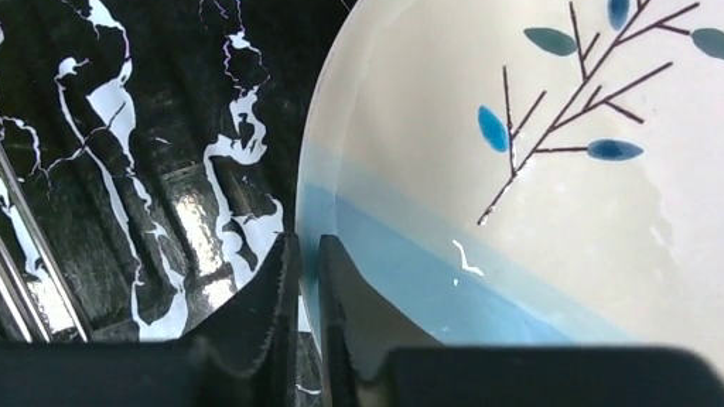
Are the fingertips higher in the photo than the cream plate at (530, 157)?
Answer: no
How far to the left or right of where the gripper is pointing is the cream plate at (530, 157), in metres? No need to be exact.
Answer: right 0.06 m
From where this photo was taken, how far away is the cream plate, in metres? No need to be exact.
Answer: approx. 0.14 m
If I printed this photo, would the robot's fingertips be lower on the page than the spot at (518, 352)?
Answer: no
